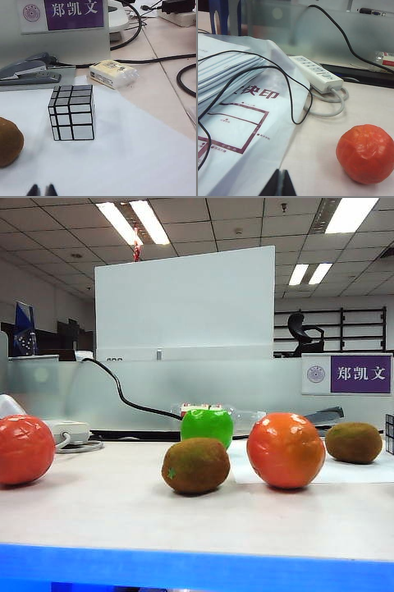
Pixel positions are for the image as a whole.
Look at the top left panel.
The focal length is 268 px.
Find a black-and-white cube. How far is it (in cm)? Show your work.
Pixel: (71, 111)
Edges: (70, 85), (72, 140)
Size in pixels = sqrt((72 - 70)**2 + (140 - 85)**2) = 55 px
Actual size ~ 7.9 cm
Depth = focal length * actual size / size in pixels = 268 * 7.9 / 55 = 38.5 cm
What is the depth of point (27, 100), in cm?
49.4
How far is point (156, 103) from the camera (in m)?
0.44
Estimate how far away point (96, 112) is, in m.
0.43
